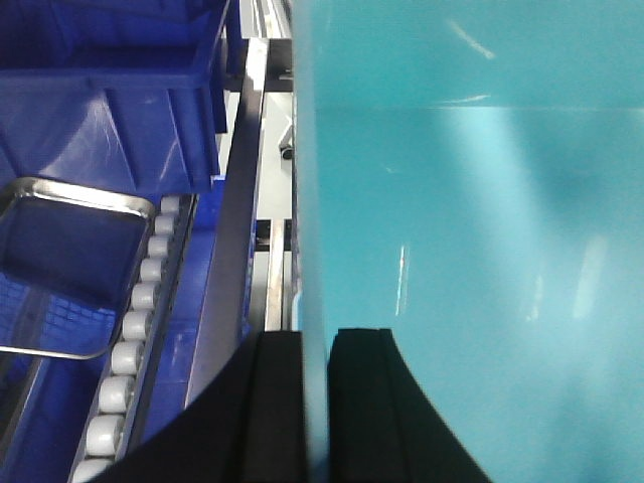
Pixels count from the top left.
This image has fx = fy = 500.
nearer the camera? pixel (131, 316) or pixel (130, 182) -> pixel (131, 316)
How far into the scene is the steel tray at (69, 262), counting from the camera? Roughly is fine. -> about 545 mm
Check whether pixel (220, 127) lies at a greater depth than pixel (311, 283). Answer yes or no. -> yes
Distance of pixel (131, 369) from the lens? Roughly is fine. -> about 454 mm
